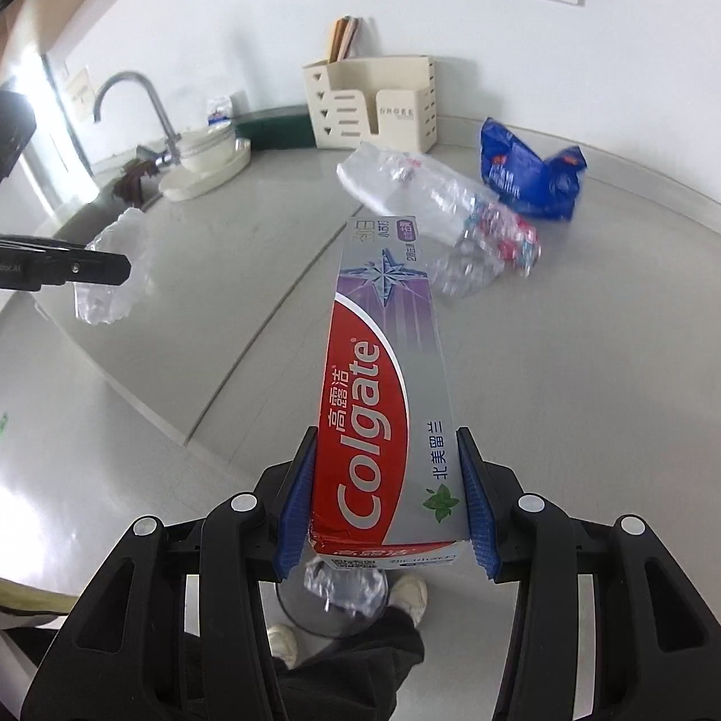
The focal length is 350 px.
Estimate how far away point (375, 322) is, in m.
0.14
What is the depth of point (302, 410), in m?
0.27
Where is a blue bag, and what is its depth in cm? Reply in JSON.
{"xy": [541, 188], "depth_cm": 30.9}
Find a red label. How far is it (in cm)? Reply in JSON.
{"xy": [362, 439], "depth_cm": 10.6}
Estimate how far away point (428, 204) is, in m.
0.38
